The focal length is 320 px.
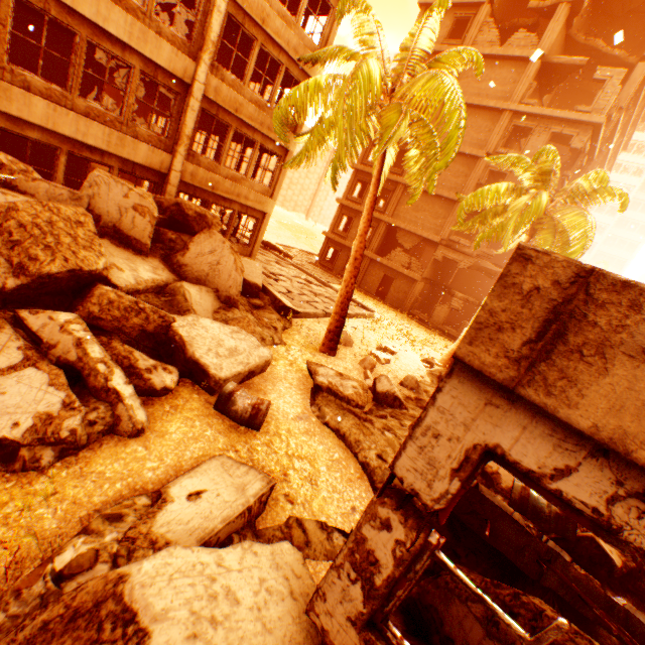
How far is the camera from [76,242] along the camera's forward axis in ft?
18.2

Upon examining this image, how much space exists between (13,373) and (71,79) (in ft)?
30.2

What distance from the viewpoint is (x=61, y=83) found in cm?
1405

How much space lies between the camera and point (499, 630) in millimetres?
2449

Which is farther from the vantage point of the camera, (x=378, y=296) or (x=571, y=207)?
(x=378, y=296)

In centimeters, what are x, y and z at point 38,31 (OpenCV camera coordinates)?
(-1135, -1163, 1290)

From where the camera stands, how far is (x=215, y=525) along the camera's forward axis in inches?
138

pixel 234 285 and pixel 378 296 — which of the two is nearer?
pixel 234 285

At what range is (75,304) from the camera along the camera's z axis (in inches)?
224

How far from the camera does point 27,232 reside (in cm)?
500

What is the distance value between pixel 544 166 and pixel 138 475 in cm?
1810

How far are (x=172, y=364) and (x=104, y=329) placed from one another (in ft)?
4.16

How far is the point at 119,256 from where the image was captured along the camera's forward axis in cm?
695

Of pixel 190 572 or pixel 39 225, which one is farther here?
pixel 39 225

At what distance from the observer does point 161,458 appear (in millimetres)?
4402

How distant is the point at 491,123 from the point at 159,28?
69.9 feet

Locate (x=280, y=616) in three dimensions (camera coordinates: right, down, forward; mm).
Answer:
(-342, 2405, 2641)

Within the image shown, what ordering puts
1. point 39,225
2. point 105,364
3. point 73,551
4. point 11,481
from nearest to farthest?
1. point 73,551
2. point 11,481
3. point 105,364
4. point 39,225

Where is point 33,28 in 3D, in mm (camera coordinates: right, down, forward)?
(-11436, -11636, 12773)

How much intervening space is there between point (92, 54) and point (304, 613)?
20971 millimetres

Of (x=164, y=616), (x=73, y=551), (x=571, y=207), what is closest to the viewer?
(x=164, y=616)

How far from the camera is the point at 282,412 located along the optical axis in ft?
20.3

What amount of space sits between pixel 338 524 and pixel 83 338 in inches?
182
